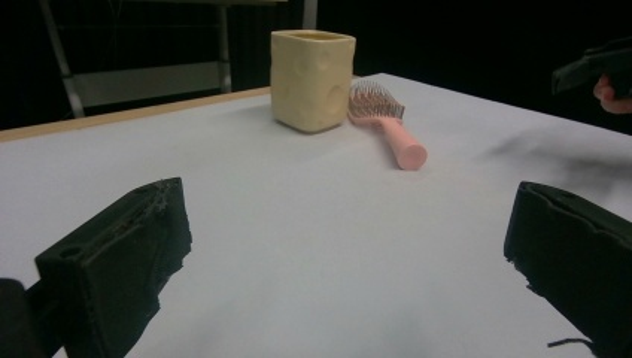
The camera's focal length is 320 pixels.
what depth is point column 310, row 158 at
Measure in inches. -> The depth is 13.7 in.
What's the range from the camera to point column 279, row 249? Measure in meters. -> The depth is 0.223 m.
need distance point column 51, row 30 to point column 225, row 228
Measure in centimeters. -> ~155.0 cm
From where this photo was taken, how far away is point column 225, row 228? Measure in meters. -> That's 0.239 m.
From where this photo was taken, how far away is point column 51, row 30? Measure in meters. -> 1.267 m.
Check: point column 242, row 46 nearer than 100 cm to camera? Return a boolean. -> False
